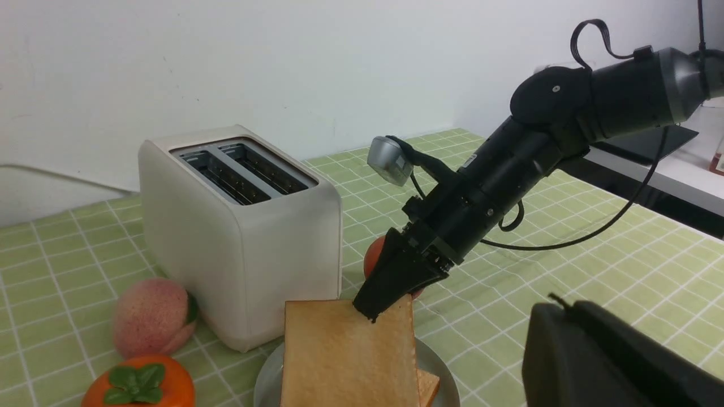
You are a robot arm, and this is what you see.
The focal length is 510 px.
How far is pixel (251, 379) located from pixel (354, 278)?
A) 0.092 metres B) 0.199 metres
B)

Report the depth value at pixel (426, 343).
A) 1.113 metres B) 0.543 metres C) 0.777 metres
B)

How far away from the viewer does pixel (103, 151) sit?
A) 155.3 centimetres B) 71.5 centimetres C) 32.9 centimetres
B)

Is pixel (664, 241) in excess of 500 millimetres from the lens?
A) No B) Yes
B)

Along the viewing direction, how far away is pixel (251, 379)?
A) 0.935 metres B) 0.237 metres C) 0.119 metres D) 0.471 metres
D)

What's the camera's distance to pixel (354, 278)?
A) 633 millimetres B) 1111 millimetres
A)

